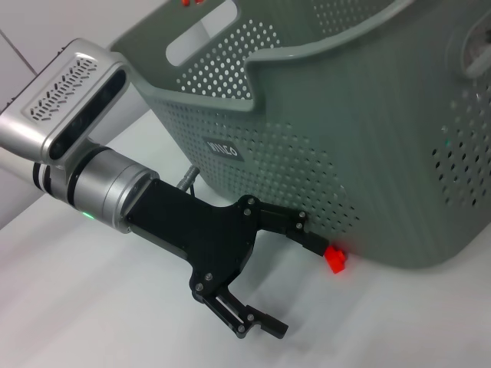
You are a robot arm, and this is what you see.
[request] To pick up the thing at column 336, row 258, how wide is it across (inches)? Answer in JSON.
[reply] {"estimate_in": 0.6}
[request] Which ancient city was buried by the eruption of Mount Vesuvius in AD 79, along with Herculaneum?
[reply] Pompeii
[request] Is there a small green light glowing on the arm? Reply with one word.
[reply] Yes
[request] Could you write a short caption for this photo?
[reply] A robot arm reaches down beside a large grey-green basket on a white surface.
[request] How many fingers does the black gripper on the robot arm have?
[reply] Two fingers
